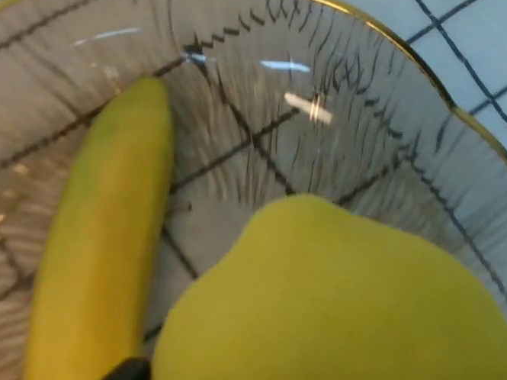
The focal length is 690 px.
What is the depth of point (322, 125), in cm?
27.0
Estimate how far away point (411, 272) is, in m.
0.103
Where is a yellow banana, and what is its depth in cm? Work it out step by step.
Pixel: (99, 241)
Edges: (45, 249), (151, 268)
Apparent span = sqrt((151 - 45)**2 + (268 - 249)**2) = 108 px
True span ~ 3.1 cm
Depth = focal length * true span / apparent span = 690 * 3.1 / 108 = 19.8 cm
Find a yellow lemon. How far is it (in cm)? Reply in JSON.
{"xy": [347, 355], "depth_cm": 9.3}
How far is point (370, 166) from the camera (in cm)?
27.4
